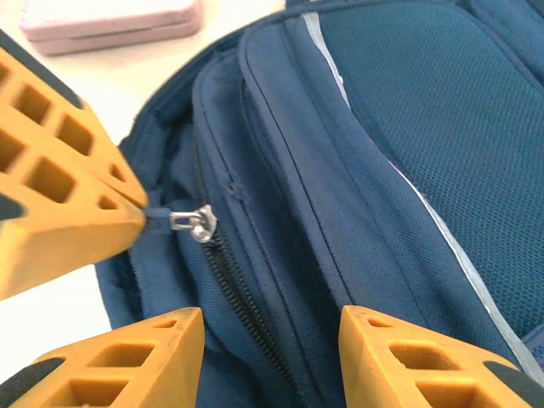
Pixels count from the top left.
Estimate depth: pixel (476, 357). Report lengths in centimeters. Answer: 6.5
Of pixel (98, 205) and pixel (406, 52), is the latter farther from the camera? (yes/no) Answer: Yes
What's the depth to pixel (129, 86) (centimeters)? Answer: 30.0
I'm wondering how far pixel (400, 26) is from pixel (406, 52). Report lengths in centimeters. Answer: 2.2
